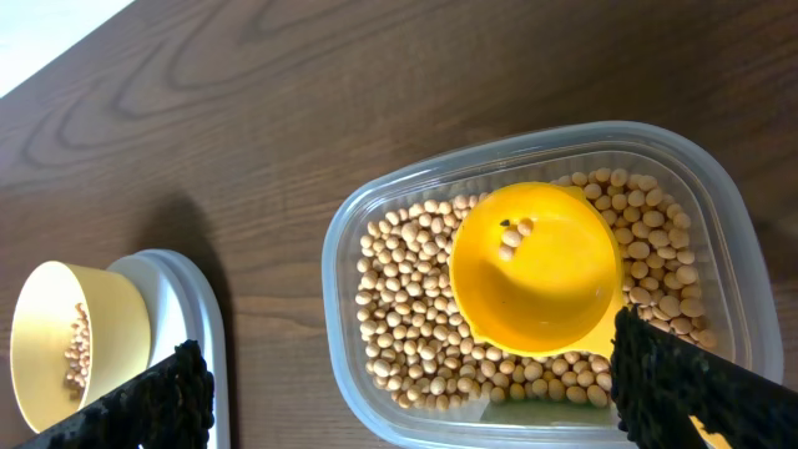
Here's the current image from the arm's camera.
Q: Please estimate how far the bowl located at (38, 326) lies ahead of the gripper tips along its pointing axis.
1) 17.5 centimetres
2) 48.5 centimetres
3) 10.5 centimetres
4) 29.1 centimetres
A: 1)
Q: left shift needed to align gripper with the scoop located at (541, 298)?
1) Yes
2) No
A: 2)
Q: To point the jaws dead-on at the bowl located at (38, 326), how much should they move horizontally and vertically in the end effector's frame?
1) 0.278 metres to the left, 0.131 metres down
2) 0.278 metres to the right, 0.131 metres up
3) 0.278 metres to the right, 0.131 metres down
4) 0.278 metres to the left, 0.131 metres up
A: 1)
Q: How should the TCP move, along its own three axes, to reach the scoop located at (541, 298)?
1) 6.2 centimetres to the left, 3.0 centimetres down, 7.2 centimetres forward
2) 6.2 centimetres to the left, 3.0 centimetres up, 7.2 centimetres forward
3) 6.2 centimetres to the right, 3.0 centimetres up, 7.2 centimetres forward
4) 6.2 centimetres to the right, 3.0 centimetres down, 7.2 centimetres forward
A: 4)
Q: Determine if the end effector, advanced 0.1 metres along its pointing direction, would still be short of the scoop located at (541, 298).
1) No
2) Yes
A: 1)
